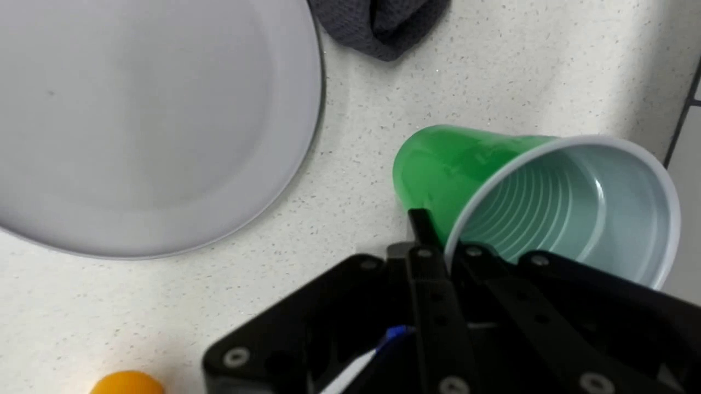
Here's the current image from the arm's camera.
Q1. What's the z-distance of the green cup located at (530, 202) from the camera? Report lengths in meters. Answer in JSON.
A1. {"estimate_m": 0.202}

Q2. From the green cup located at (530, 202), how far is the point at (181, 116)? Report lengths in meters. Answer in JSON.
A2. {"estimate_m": 0.233}

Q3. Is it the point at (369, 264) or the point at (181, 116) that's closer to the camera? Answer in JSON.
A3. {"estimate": "point at (369, 264)"}

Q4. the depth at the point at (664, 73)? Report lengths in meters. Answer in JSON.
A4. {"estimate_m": 0.357}

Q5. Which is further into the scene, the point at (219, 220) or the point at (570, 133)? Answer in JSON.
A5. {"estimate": "point at (570, 133)"}

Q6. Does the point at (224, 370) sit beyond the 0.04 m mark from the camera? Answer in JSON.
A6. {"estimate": true}

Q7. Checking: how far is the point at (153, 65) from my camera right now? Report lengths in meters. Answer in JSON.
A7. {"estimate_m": 0.266}

